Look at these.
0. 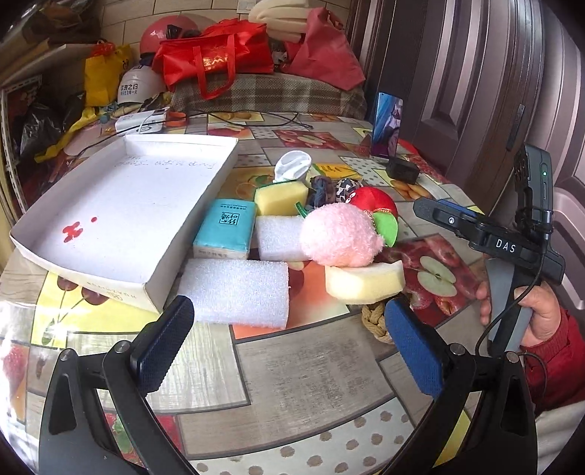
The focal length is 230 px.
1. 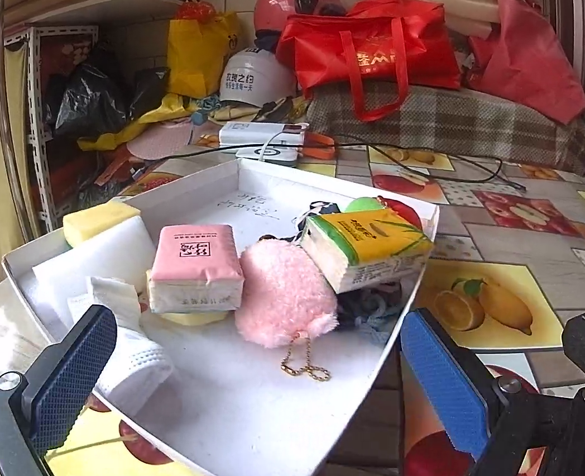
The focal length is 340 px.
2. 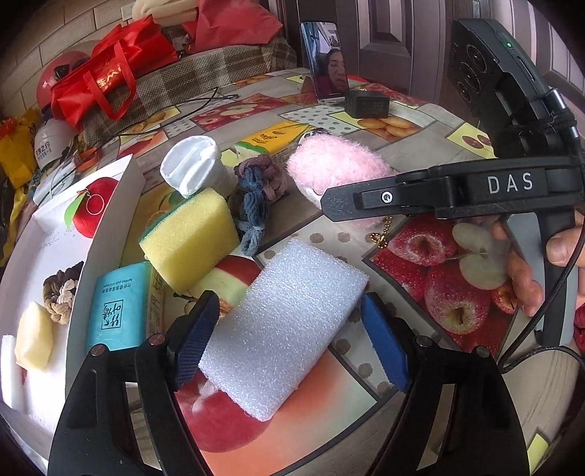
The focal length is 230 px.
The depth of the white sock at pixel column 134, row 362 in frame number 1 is fourteen centimetres.
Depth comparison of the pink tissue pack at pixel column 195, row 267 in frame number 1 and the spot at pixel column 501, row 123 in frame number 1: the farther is the spot at pixel column 501, row 123 in frame number 1.
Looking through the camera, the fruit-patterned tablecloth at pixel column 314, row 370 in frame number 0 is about fifteen centimetres away.
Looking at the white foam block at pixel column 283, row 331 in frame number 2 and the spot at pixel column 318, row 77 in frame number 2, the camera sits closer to the white foam block at pixel column 283, row 331 in frame number 2.
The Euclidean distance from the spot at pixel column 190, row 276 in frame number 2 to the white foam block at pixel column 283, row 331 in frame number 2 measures seven centimetres.
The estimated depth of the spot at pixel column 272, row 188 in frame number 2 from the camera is fifteen centimetres.
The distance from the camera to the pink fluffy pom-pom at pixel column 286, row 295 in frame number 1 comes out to nineteen centimetres.
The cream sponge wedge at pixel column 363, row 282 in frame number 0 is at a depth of sixteen centimetres.
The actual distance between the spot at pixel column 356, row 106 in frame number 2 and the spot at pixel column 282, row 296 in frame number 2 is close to thirty centimetres.
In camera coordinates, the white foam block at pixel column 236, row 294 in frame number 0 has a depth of seventeen centimetres.
